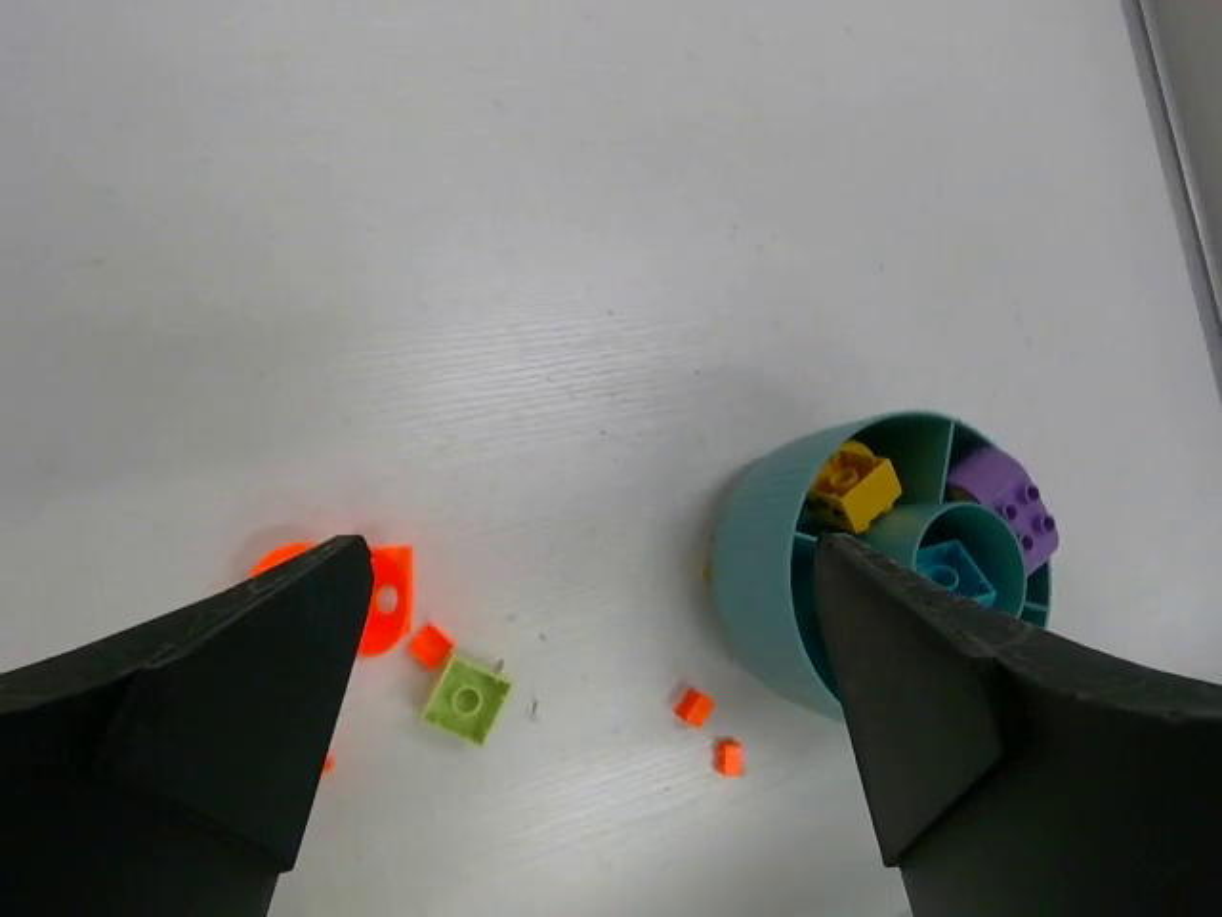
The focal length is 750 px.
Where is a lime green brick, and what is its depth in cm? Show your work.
Position in the image: (464, 705)
Opposite edges: (451, 731), (482, 668)
Size in pixels = √((482 − 451)² + (731 − 668)²) = 70 px
Real size ≈ 3.1 cm
Depth = focal length × real size ÷ size in pixels = 750 × 3.1 ÷ 70 = 33.2 cm
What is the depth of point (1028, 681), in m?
0.074
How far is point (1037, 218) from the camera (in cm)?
50.9
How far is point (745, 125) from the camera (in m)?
0.436
